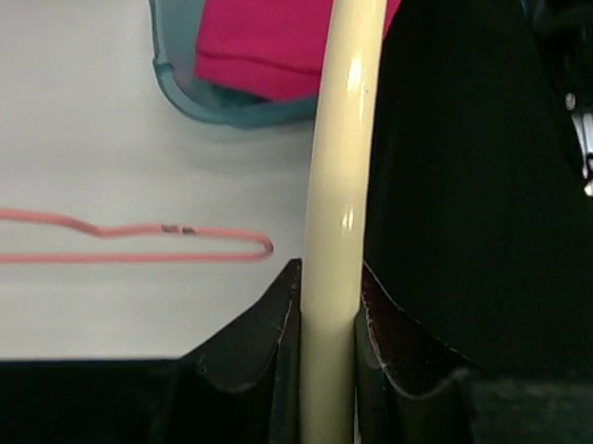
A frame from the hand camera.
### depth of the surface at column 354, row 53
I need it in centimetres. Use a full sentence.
The estimated depth of the surface at column 354, row 53 from the camera is 11 centimetres.

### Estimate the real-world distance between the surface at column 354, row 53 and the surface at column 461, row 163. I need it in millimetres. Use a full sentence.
The real-world distance between the surface at column 354, row 53 and the surface at column 461, row 163 is approximately 143 millimetres.

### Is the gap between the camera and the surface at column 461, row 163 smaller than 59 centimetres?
Yep

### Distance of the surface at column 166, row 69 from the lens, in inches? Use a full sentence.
In camera coordinates, the surface at column 166, row 69 has a depth of 20 inches.

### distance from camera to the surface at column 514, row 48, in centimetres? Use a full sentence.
Measured from the camera, the surface at column 514, row 48 is 25 centimetres away.

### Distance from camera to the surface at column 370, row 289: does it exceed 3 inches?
Yep

